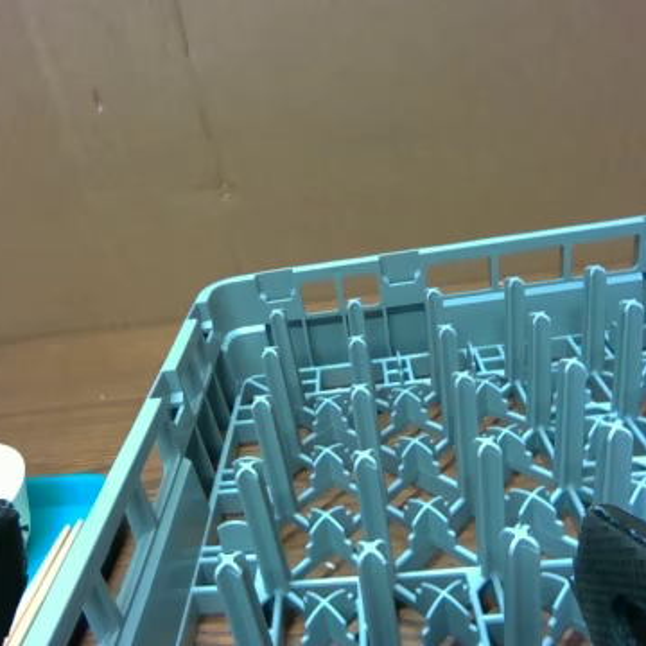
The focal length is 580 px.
the grey dish rack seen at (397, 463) distance from lens ... 38 cm
the grey dish rack horizontal side vs hand ... right
